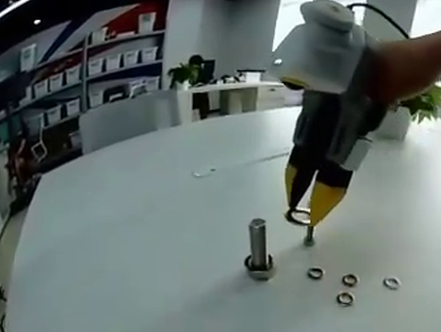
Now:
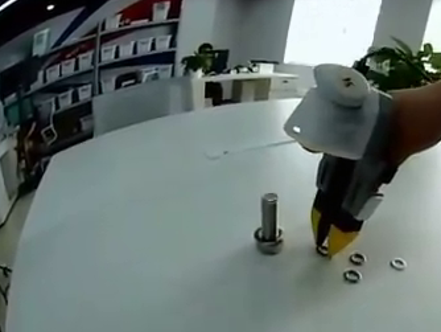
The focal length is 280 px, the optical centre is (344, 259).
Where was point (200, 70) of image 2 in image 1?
[186, 82]
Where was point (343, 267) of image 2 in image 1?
[337, 290]
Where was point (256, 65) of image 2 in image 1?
[243, 74]
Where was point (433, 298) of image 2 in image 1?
[430, 312]
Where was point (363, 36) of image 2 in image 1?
hidden
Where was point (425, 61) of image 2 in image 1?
hidden
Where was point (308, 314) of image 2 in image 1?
out of view
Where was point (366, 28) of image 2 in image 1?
hidden
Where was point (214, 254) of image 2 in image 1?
[206, 278]
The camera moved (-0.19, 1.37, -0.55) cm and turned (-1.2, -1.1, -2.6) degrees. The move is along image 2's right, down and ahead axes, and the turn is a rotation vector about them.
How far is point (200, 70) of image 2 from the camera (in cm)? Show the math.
Same point in image 1: (186, 82)
Lens distortion: too large to triangulate
Estimated depth ≈ 214.5 cm
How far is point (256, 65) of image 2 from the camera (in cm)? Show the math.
Same point in image 1: (243, 74)
Lens distortion: too large to triangulate
Estimated depth ≈ 250.8 cm
